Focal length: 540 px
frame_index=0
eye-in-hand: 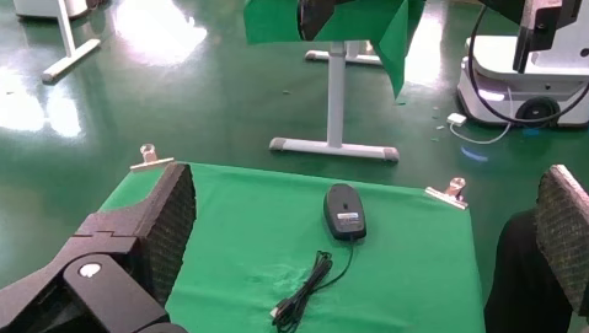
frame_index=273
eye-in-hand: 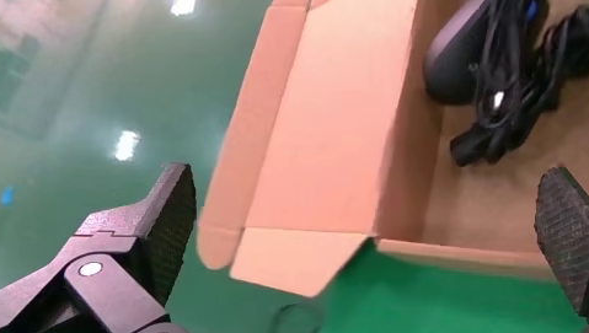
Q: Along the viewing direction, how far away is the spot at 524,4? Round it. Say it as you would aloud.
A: Twelve inches.
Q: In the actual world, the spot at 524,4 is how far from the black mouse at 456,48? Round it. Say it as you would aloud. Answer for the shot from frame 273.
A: Two inches.
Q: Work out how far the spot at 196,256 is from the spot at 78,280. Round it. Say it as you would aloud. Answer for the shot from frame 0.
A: Twenty-nine inches.
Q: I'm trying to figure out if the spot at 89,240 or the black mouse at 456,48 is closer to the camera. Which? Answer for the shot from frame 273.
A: The spot at 89,240.
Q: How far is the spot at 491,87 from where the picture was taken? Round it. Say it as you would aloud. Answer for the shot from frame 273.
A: Twelve inches.
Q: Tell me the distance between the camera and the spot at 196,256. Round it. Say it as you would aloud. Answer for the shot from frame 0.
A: Thirty-three inches.
